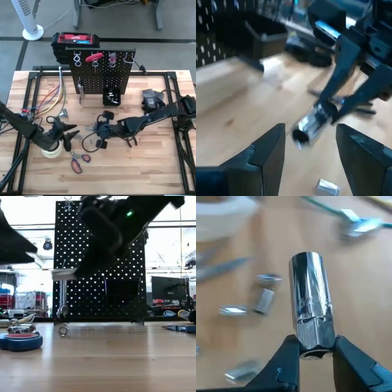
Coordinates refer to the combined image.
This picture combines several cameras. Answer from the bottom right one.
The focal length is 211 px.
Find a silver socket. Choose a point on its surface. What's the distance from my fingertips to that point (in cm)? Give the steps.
Where the fingertips would meet: pixel (327, 345), depth ≈ 10.9 cm
Silver socket: pixel (309, 302), depth ≈ 10.6 cm
Ahead = object depth − fingertip depth = 10.6 − 10.9 = -0.3 cm
Right of the fingertips ≈ -0.9 cm
Down from the fingertips ≈ -2.2 cm
Straight-line distance = √(ahead² + right² + down²) = √((-0.3)² + (-0.9)² + (-2.2)²) = 2.4 cm
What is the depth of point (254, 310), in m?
0.223
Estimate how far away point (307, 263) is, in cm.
11.6
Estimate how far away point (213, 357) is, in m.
0.194
